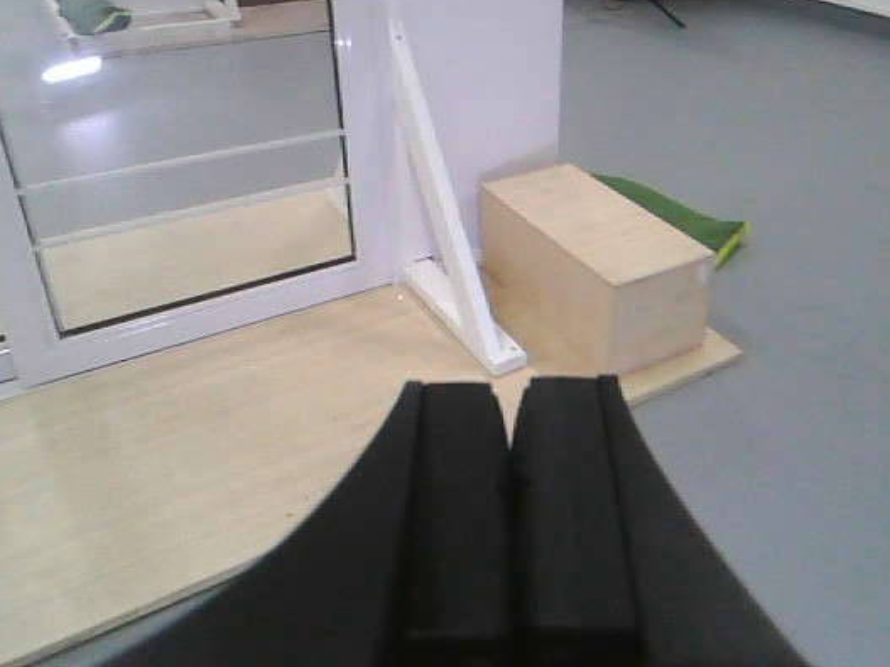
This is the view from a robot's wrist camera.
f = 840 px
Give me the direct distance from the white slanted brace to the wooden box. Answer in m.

0.29

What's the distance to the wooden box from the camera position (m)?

1.49

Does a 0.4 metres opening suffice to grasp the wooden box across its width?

Yes.

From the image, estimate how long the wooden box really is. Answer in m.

0.54

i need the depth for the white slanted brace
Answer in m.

1.58

